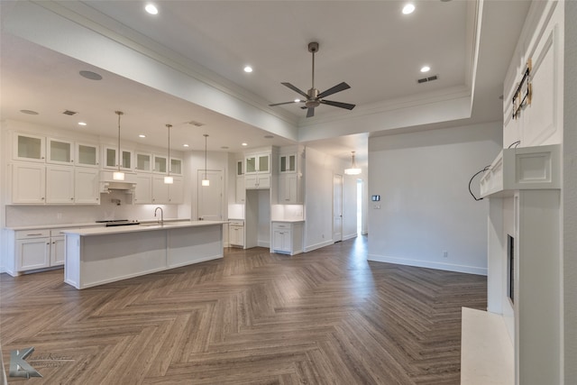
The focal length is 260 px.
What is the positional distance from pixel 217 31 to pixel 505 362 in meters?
4.44

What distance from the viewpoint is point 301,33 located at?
3.35 metres

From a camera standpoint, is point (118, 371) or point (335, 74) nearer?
point (118, 371)

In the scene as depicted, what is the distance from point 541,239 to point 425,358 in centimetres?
172

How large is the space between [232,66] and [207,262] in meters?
4.25

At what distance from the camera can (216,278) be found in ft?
15.8

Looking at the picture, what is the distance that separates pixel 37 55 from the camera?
2799 millimetres

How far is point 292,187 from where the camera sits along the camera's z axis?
703 centimetres

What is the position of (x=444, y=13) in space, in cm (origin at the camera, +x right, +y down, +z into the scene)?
(179, -206, 297)

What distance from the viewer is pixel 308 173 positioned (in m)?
7.32

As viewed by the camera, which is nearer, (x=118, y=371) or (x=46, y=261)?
(x=118, y=371)

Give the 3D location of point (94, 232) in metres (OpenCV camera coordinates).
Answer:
(-3.14, 0.64, 4.18)

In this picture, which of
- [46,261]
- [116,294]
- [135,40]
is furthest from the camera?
[46,261]

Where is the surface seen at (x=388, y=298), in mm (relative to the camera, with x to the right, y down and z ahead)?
(1471, 1571, 3820)

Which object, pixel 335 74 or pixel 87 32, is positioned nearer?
pixel 87 32

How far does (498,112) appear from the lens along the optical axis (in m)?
4.50

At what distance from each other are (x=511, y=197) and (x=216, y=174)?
277 inches

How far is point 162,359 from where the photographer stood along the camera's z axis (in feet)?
7.86

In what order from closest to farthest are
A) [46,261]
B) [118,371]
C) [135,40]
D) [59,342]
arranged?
[118,371] < [59,342] < [135,40] < [46,261]

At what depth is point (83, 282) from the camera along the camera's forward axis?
13.7 feet

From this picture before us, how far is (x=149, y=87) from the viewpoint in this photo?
140 inches

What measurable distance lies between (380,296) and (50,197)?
672 centimetres

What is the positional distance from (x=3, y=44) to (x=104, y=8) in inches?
40.8
